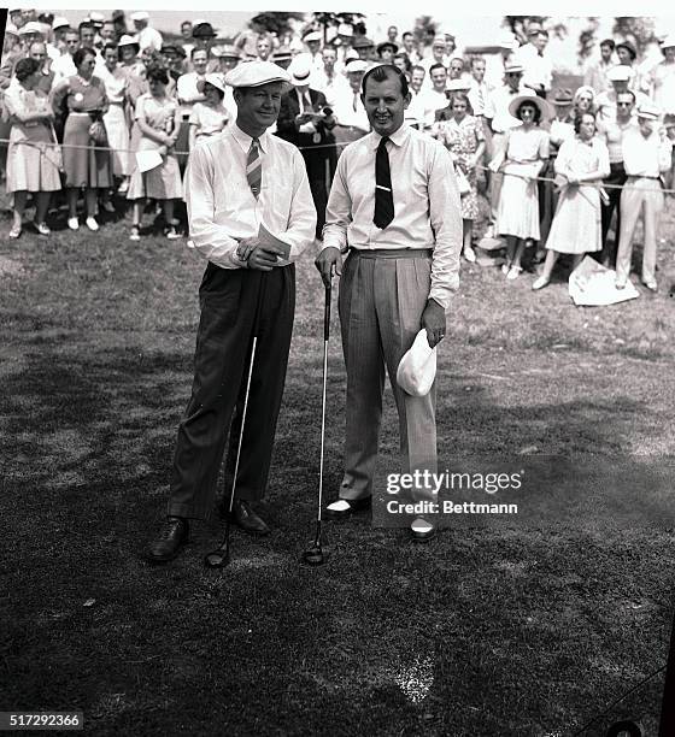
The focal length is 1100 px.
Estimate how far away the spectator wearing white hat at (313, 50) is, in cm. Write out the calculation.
Edge pixels: (313, 29), (316, 68)
Real span ≈ 32.2 cm
Span in the image = √((316 - 313)² + (68 - 29)²) = 39 px
Distance from the camera = focal length × real span / span in the image = 1100 × 32.2 / 39 = 908.2 cm
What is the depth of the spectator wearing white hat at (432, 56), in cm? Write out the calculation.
Edge pixels: (444, 36), (428, 75)
Real span ≈ 37.8 cm
Span in the image = √((444 - 428)² + (75 - 36)²) = 42 px
Distance from the camera = focal length × real span / span in the image = 1100 × 37.8 / 42 = 990.0 cm
